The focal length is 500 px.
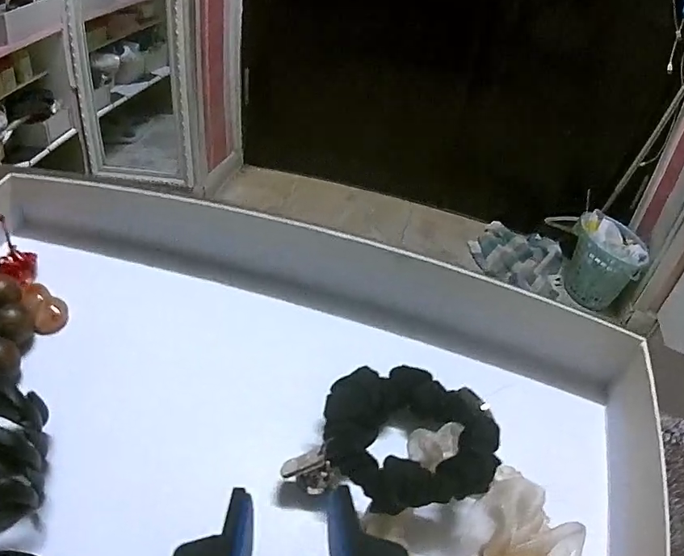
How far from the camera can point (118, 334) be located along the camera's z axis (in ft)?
0.65

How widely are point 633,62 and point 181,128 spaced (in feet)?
4.70

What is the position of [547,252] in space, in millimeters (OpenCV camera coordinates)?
(712, -110, 1631)

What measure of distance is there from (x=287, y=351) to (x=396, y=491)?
8.5 centimetres

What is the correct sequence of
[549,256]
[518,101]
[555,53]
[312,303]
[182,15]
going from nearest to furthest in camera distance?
[312,303] < [182,15] < [555,53] < [518,101] < [549,256]

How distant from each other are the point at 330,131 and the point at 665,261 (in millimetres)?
1200

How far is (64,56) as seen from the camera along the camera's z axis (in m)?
1.30

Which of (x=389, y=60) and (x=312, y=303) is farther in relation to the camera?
(x=389, y=60)

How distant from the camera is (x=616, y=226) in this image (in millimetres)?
1474

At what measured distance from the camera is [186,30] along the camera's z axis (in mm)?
1256

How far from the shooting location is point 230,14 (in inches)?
56.51

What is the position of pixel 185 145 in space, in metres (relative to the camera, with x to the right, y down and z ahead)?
(-0.486, -0.441, 1.507)

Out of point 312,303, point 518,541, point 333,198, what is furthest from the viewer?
point 333,198

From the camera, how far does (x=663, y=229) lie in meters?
1.37

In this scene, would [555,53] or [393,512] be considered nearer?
[393,512]

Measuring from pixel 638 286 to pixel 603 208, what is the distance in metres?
0.31

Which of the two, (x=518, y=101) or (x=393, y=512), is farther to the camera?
(x=518, y=101)

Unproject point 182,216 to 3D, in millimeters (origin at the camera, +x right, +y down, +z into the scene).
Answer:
(-73, -30, 222)

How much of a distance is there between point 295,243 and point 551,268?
1548 mm

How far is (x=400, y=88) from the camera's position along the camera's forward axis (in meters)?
1.57

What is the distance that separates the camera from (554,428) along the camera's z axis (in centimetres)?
19.4

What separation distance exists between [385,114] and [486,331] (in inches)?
60.73

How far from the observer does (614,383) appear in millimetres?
205
